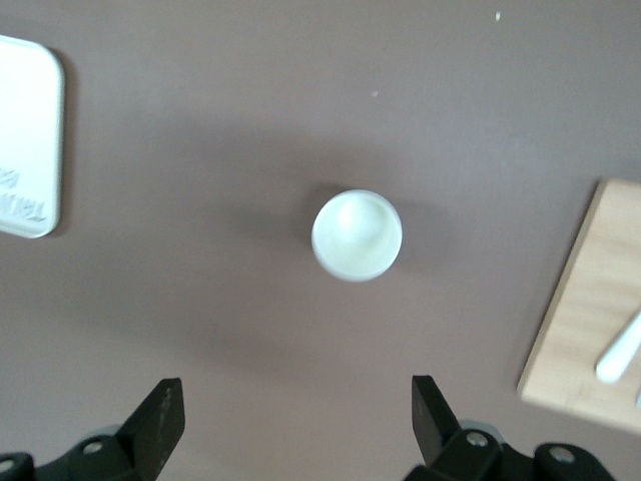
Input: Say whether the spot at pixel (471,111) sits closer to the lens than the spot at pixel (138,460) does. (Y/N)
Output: N
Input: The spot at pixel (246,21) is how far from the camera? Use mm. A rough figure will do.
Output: 385 millimetres
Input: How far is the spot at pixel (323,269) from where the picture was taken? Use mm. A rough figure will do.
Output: 429 millimetres
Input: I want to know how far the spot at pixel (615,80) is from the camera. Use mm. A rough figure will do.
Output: 347 millimetres
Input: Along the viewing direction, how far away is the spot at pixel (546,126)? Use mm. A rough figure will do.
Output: 364 millimetres
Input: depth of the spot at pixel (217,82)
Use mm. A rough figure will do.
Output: 403 millimetres
